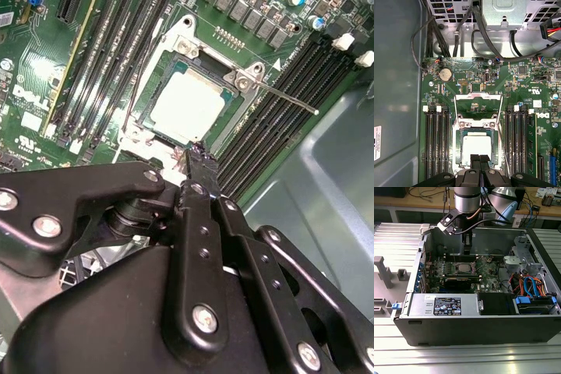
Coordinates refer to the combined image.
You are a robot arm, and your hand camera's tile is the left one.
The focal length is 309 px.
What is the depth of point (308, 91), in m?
0.213
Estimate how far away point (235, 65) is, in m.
0.203
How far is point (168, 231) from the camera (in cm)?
10.8
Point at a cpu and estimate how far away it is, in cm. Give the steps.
Location: (189, 105)
Edges: (172, 138), (204, 76)
Size in the image = √((204 - 172)² + (138 - 76)²) = 70 px
Physical size ≈ 4.8 cm
Depth = focal length × physical size / size in the image = 309 × 4.8 / 70 = 21.2 cm
